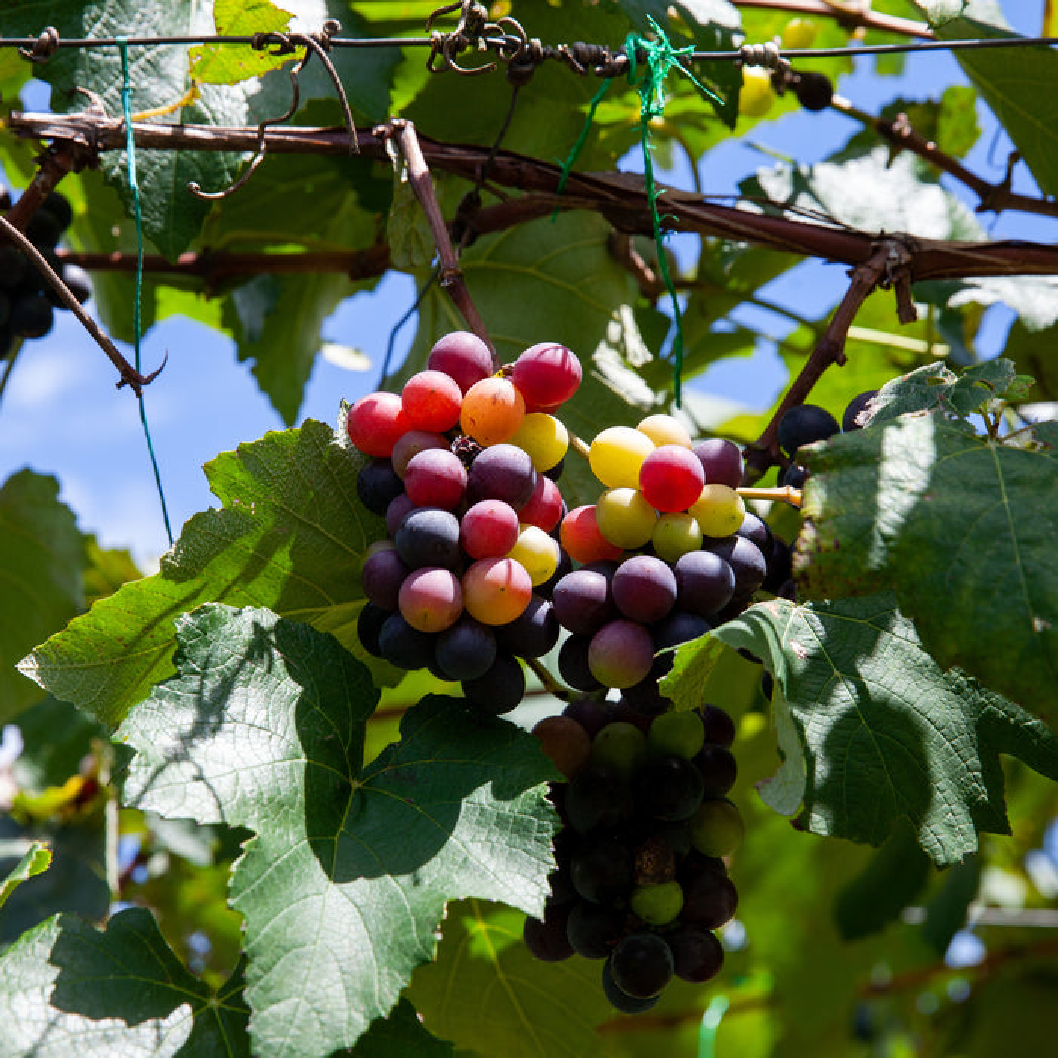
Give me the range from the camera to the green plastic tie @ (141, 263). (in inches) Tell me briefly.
Along the camera's viewing axis, the green plastic tie @ (141, 263) is 23.8 inches out.
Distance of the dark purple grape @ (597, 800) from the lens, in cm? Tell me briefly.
The depth of the dark purple grape @ (597, 800) is 53.9 centimetres.
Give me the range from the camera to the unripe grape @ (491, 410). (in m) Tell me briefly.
In camera coordinates, the unripe grape @ (491, 410) has a depth of 0.537 metres.
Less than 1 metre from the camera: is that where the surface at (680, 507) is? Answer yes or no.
yes
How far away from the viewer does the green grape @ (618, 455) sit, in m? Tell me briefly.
The green grape @ (618, 455) lies at roughly 0.545 metres from the camera.
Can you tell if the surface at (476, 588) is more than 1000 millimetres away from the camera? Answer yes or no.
no
